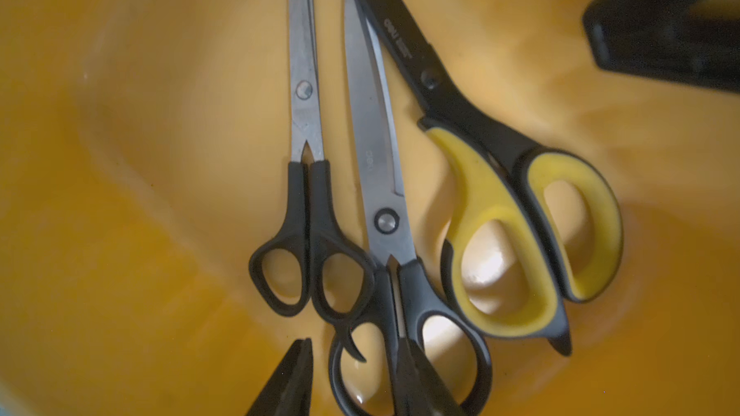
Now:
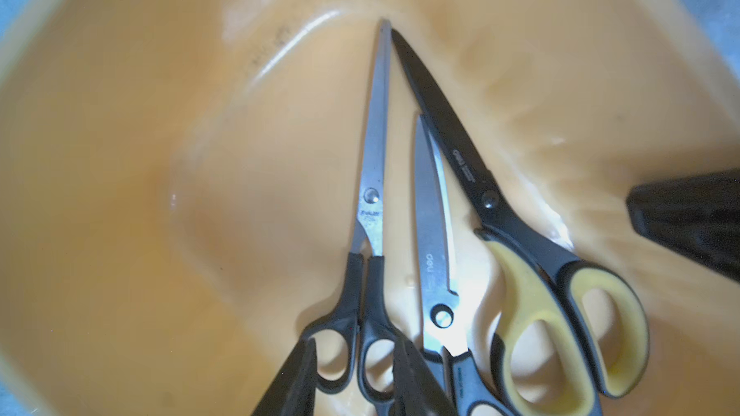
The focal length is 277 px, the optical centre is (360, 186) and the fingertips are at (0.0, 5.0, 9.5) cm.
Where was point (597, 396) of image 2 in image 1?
[561, 299]
